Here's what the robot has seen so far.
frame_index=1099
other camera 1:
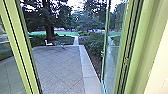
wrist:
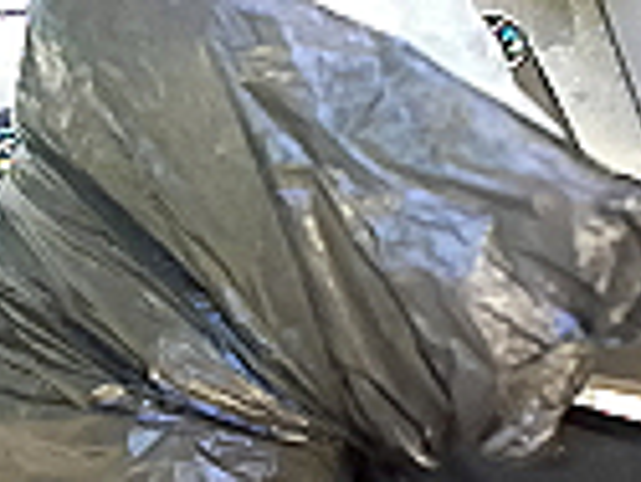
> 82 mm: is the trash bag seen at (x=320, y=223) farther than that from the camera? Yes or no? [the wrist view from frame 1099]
yes
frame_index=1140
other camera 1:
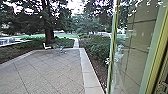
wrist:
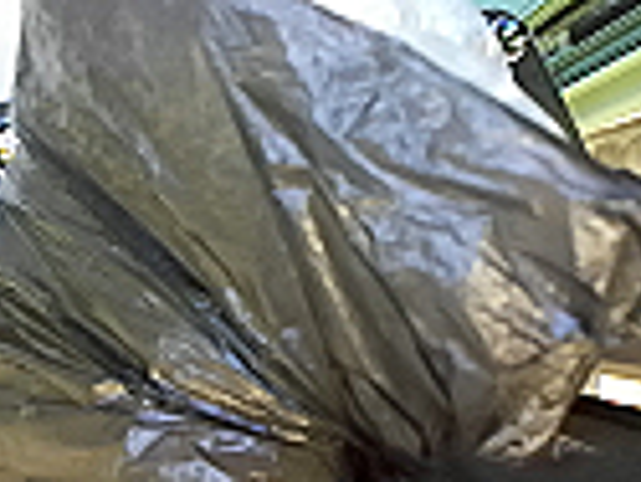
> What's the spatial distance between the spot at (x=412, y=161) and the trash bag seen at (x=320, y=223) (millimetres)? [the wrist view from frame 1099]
About 31 mm, straight-line.
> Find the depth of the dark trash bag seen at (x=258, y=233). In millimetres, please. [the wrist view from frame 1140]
Close to 141 mm.
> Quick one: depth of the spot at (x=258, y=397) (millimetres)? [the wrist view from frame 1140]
The camera is 142 mm from the spot at (x=258, y=397).
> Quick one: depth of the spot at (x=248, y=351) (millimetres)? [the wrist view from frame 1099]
Maybe 138 mm.
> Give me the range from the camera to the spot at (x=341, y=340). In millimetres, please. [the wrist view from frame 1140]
About 137 mm.
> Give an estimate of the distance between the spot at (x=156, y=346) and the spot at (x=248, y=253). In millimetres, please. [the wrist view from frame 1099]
roughly 41 mm
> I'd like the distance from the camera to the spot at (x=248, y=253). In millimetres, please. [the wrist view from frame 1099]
That's 139 mm.
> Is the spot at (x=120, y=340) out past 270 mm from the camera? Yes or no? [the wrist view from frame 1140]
no
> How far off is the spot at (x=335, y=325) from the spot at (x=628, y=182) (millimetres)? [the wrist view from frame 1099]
Roughly 93 mm.
